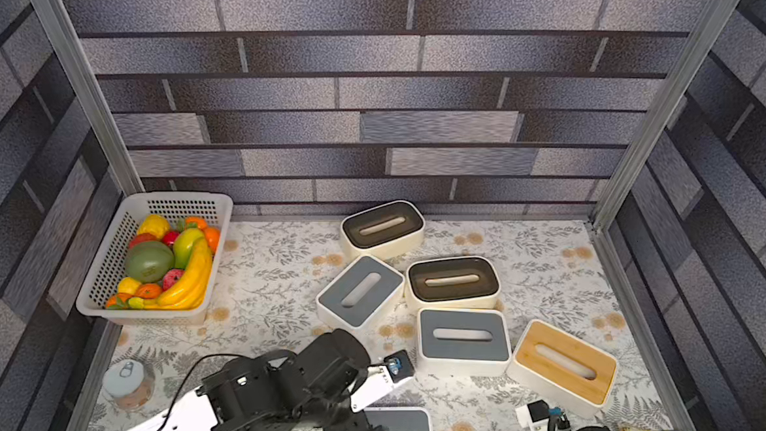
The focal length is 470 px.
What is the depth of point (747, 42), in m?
0.815
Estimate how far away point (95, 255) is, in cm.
102.6
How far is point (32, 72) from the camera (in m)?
0.830
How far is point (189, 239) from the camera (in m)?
1.073
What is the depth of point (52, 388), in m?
0.886
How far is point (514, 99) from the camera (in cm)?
102.6
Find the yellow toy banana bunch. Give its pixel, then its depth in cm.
(187, 293), 97.9 cm
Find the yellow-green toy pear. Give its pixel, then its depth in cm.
(185, 239), 107.7 cm
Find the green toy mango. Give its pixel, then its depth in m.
(149, 261), 1.030 m
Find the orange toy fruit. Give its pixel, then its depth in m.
(211, 234), 1.117 m
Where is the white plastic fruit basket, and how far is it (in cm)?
(155, 259), 104.1 cm
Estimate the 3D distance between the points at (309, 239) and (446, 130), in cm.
42.0
